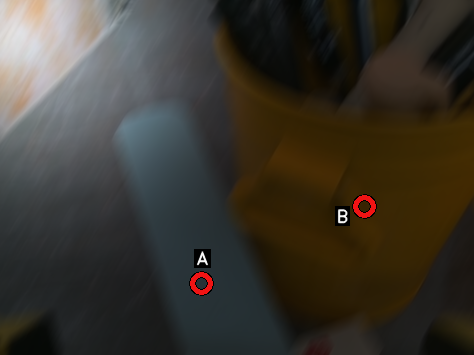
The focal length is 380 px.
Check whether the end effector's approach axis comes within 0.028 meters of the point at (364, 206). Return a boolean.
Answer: False
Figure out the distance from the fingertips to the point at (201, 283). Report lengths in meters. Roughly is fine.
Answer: 0.03
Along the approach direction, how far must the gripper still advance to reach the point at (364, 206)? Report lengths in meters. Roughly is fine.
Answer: 0.02
